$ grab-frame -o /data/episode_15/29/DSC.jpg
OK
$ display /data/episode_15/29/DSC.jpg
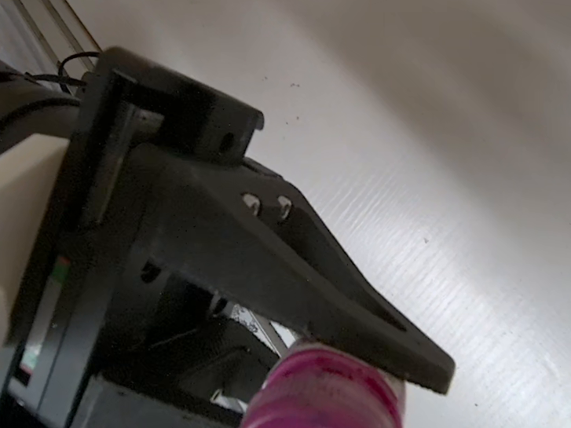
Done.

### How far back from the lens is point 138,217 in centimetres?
12.2 centimeters

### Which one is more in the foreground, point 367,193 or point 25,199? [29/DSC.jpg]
Point 25,199

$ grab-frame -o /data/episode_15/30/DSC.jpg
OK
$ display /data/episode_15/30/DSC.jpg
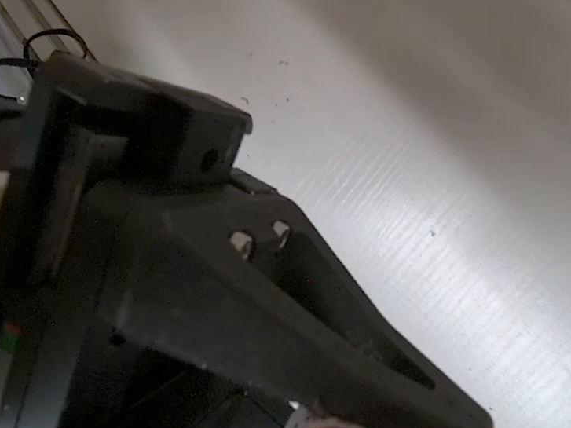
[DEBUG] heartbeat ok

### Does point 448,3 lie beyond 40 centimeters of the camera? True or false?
False

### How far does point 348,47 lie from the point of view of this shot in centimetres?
27.5 centimeters

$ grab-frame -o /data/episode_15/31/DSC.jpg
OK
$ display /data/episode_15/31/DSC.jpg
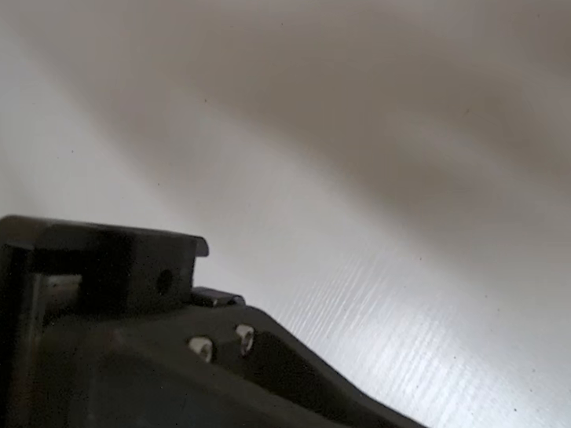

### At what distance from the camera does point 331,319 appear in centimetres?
26.5 centimeters

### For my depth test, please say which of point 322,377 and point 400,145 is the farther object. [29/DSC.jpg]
Point 400,145

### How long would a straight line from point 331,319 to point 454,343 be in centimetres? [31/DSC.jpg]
6.5 centimeters

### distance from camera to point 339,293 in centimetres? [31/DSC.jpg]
26.2 centimeters

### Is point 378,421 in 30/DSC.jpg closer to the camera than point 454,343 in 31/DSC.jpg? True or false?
True

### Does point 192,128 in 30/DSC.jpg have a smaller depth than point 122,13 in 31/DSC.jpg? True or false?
True

